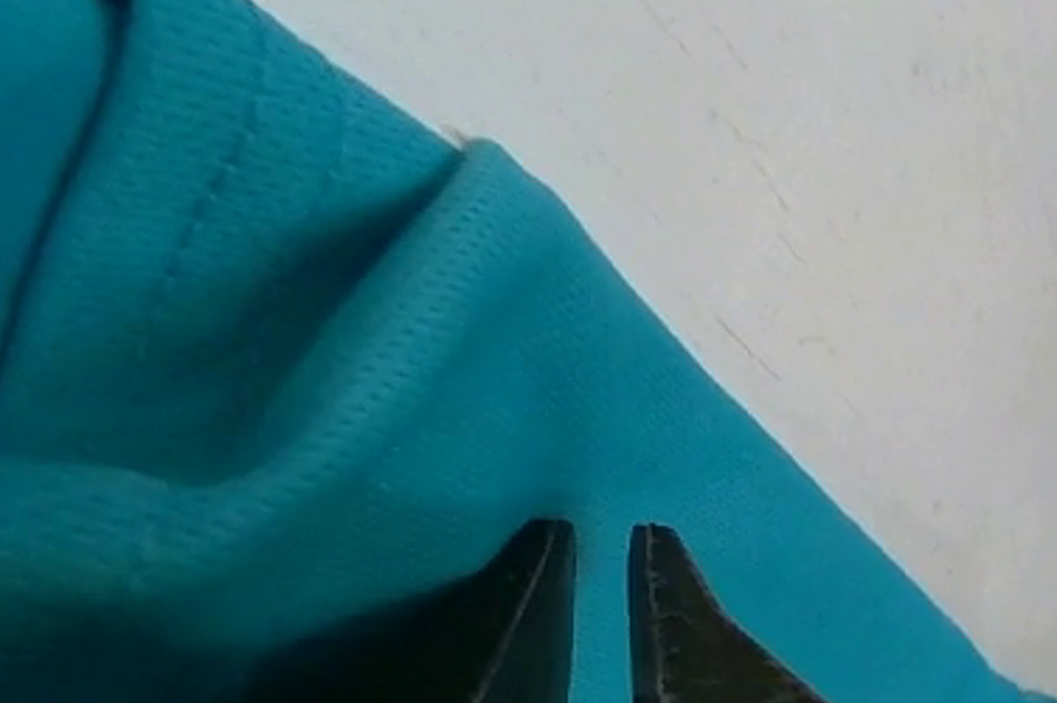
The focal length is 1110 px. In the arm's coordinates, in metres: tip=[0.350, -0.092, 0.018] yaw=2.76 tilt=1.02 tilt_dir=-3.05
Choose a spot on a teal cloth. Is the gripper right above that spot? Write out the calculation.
Teal cloth: pixel (167, 364)
Spot straight below the gripper: (580, 541)
Offset right in the picture ≈ -0.051 m
Offset up in the picture ≈ 0.045 m
Picture right, in the arm's axes = (cos(yaw), sin(yaw)) = (cos(2.76), sin(2.76)) = (-0.928, 0.372)
Picture up, in the arm's axes = (-sin(yaw), cos(yaw)) = (-0.372, -0.928)
Move = offset right · picture right + offset up · picture up = -0.051 · (-0.928, 0.372) + 0.045 · (-0.372, -0.928) = (0.031, -0.061) m
Goal = tip + move = (0.350, -0.092) + (0.031, -0.061) = (0.381, -0.153) m
Distance to move = √(0.031² + (-0.061)²) = 0.068 m
Lined up (within 0.02 m)? 0.068 ≥ 0.02, so no
